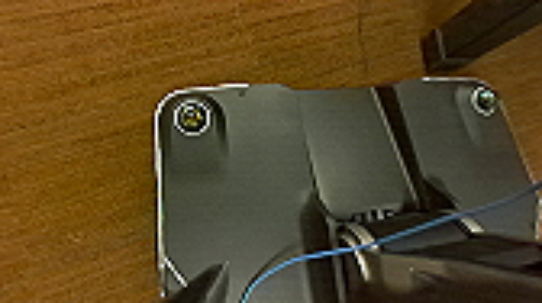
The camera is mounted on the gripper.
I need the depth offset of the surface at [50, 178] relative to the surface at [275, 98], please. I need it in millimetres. 147 mm
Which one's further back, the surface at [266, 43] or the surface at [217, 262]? the surface at [266, 43]
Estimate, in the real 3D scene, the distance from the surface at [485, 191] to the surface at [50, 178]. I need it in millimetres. 877 mm
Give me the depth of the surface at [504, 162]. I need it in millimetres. 548 mm
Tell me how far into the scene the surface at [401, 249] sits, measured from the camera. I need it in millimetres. 336 mm
